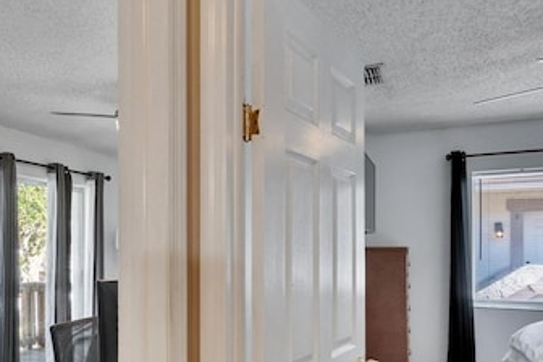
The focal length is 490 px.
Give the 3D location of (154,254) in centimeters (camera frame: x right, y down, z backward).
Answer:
(-24, 15, -96)

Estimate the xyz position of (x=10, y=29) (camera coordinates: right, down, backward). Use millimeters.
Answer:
(-1292, -742, -2337)

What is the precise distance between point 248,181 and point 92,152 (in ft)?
14.6

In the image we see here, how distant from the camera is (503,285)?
462 cm

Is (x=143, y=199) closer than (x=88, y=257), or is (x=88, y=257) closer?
(x=143, y=199)

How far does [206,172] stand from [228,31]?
0.30m

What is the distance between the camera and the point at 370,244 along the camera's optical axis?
4.96 metres

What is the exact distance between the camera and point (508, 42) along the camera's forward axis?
2.90 metres

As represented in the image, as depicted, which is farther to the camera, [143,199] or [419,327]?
[419,327]

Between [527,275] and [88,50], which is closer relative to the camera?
[88,50]

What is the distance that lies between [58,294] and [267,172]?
390cm

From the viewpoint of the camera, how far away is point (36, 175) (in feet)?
14.3

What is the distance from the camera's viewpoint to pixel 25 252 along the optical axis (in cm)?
427

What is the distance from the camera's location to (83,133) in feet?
14.4

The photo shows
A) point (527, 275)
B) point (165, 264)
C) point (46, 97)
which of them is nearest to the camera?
point (165, 264)

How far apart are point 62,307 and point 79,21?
3.03 meters

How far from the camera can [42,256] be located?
14.6ft

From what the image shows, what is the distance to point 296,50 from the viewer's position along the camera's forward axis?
139 cm

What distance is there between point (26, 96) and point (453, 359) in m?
4.14

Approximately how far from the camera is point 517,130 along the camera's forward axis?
15.3 ft

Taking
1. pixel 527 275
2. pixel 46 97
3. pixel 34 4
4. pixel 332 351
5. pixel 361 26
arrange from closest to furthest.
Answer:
pixel 332 351 < pixel 34 4 < pixel 361 26 < pixel 46 97 < pixel 527 275

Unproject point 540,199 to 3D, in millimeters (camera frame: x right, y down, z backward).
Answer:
(2302, 196, -4621)

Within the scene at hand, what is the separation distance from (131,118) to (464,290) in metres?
4.13
